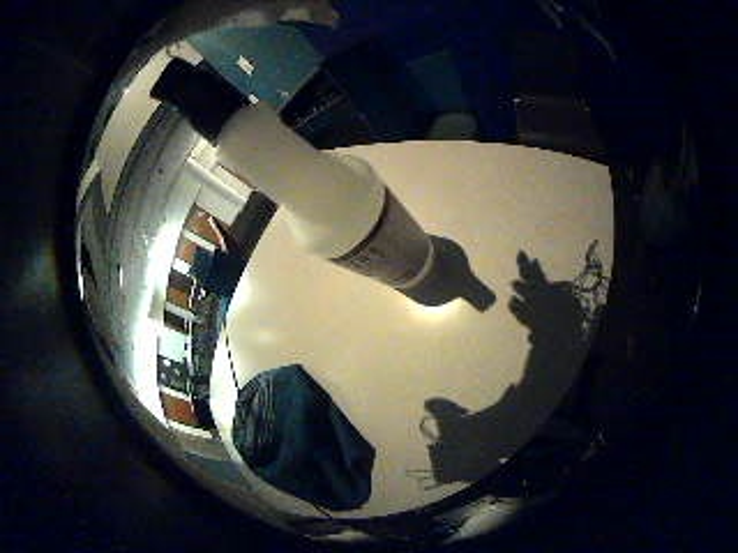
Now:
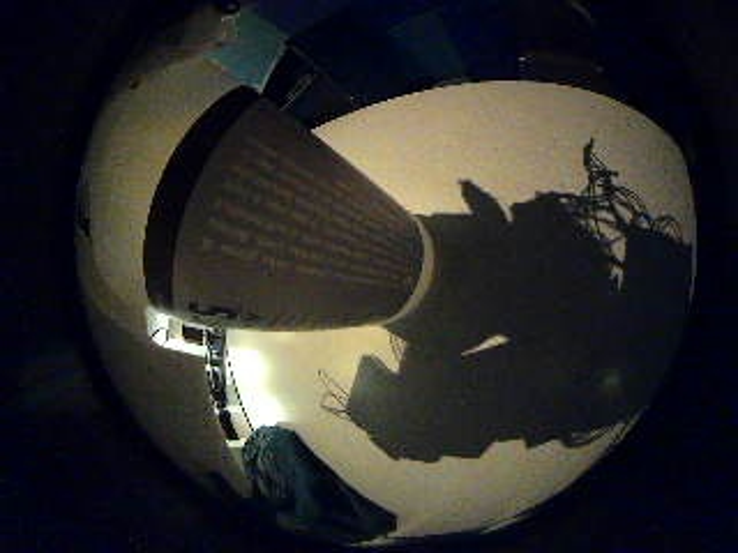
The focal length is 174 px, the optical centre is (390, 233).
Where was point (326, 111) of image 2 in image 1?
[341, 128]
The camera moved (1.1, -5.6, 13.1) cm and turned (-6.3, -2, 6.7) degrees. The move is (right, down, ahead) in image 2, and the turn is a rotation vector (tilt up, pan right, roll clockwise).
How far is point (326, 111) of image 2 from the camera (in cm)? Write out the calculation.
In image 1: (341, 128)
Lens distortion: too large to triangulate
Depth by eye ≈ 122.2 cm
